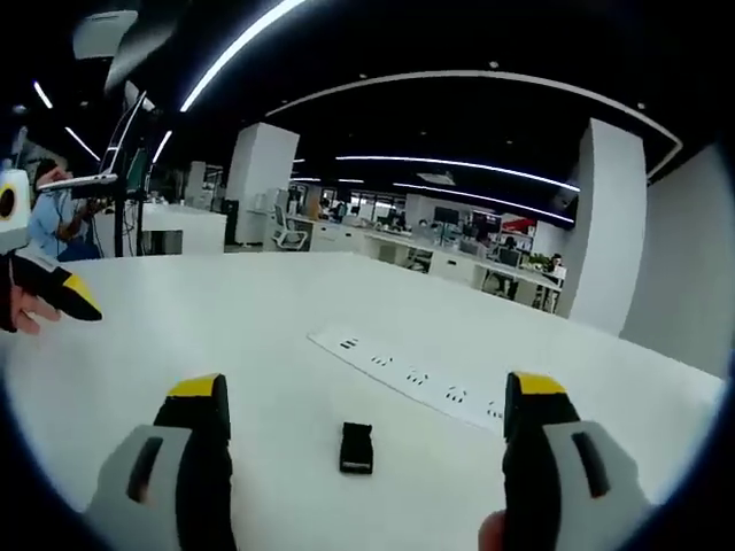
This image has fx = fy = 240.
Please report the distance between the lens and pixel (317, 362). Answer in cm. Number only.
23.3
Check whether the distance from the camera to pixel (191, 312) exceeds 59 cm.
no
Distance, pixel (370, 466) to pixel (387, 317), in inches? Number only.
11.4
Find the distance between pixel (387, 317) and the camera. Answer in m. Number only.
0.395
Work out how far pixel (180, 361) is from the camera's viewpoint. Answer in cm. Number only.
16.3
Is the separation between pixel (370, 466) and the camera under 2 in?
no
